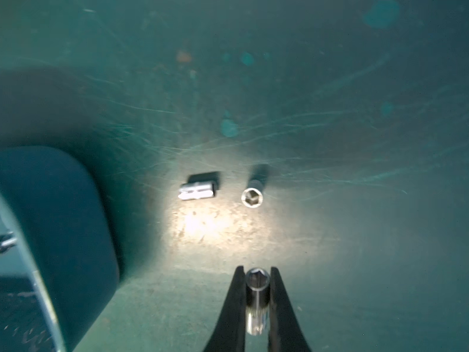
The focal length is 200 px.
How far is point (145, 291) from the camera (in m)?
0.189
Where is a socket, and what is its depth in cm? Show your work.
Location: (257, 295)
Opposite edges: (257, 268), (257, 335)
Apparent size = 335 - 268 = 67 px
Physical size ~ 3.0 cm
Depth = focal length * physical size / apparent size = 200 * 3.0 / 67 = 9.0 cm
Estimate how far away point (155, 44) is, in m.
0.140
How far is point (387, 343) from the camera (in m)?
0.173
